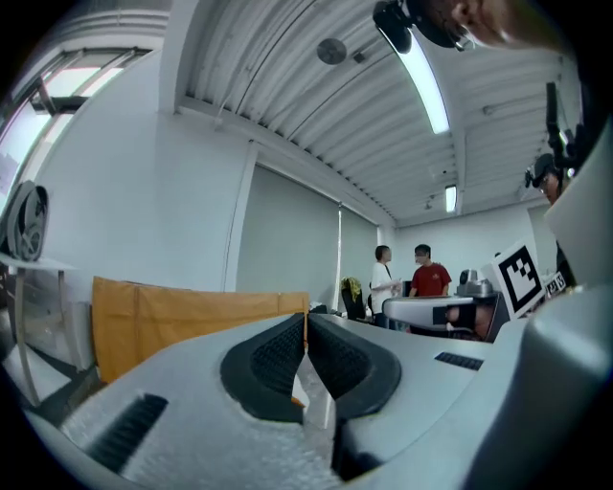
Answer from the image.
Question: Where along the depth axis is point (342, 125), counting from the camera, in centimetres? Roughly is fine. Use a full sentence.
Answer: The camera sees point (342, 125) at a depth of 137 cm.

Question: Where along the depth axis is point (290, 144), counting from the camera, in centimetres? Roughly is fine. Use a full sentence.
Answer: The camera sees point (290, 144) at a depth of 163 cm.

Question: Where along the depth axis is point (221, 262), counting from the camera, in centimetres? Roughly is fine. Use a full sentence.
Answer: The camera sees point (221, 262) at a depth of 110 cm.

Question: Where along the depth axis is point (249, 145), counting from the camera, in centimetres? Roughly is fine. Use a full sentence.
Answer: The camera sees point (249, 145) at a depth of 138 cm.

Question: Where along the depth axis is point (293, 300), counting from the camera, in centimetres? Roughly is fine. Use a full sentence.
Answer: The camera sees point (293, 300) at a depth of 142 cm.

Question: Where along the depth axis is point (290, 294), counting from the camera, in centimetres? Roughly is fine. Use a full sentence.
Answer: The camera sees point (290, 294) at a depth of 141 cm.

